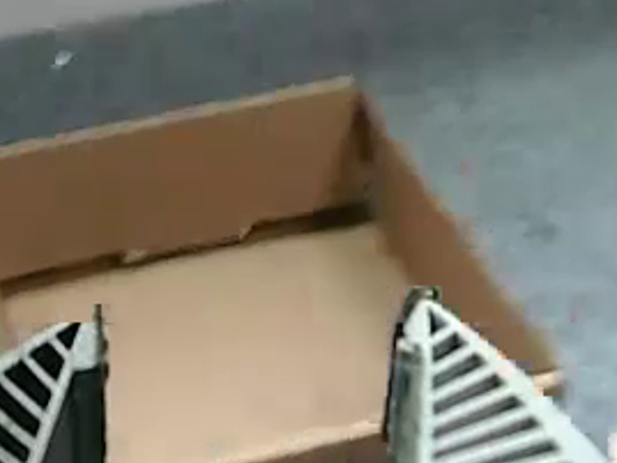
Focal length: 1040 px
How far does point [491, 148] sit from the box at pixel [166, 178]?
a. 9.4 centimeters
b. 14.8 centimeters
b
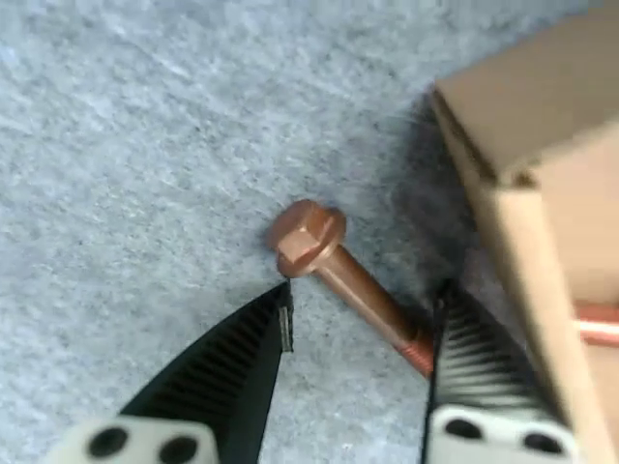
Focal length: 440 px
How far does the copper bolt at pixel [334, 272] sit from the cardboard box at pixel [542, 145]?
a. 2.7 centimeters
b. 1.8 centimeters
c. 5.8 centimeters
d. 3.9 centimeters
c
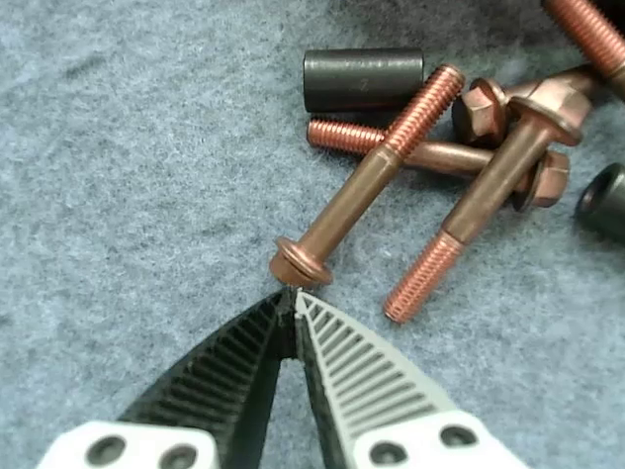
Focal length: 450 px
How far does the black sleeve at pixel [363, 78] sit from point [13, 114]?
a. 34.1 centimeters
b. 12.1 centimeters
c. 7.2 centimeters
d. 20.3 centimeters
b
